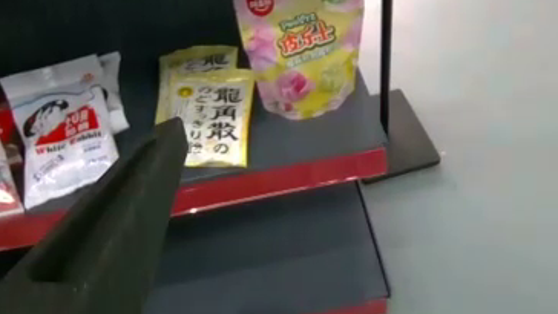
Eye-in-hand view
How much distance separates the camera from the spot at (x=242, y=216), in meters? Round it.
About 1.16 meters.
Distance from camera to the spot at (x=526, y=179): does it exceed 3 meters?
no
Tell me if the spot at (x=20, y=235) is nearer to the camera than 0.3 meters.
no
